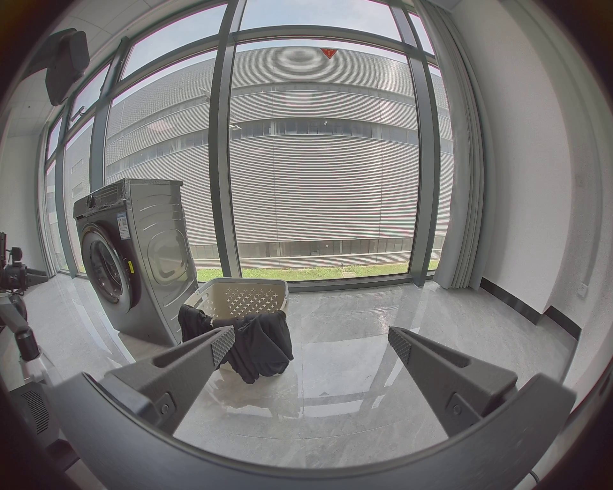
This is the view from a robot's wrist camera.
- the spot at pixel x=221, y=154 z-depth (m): 0.867
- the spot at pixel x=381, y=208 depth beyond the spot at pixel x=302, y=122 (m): 0.206
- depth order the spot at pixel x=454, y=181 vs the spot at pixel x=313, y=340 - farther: spot at pixel x=454, y=181
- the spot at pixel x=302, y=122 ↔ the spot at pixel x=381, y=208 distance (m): 0.803
